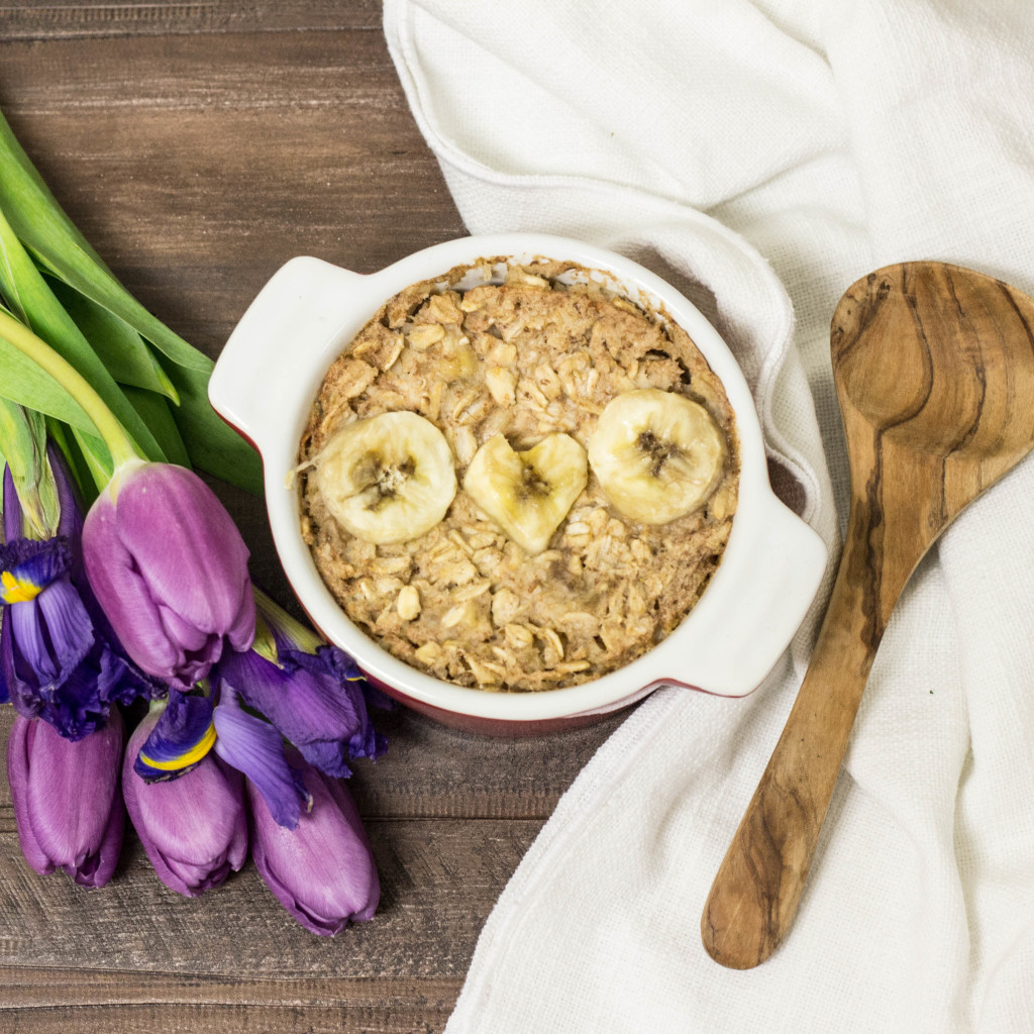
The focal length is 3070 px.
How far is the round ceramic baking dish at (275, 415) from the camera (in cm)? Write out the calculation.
Opposite edges: (273, 542), (825, 542)
Actual size ≈ 12.3 cm
Size in the image = 825 - 273 = 552 px
Distance = focal length · actual size / size in the image = 3070 · 12.3 / 552 = 68.4 cm
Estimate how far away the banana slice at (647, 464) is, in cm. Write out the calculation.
Opposite edges: (588, 456), (724, 456)
Actual size ≈ 3.1 cm
Size in the image = 724 - 588 = 136 px
Distance = focal length · actual size / size in the image = 3070 · 3.1 / 136 = 70.0 cm
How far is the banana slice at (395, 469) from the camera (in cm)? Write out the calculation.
Opposite edges: (316, 477), (456, 477)
Actual size ≈ 3.1 cm
Size in the image = 456 - 316 = 140 px
Distance = focal length · actual size / size in the image = 3070 · 3.1 / 140 = 68.0 cm
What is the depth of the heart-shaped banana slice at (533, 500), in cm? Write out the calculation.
Opposite edges: (567, 434), (505, 533)
Actual size ≈ 2.6 cm
Size in the image = √((567 - 505)² + (533 - 434)²) = 117 px
Distance = focal length · actual size / size in the image = 3070 · 2.6 / 117 = 68.2 cm
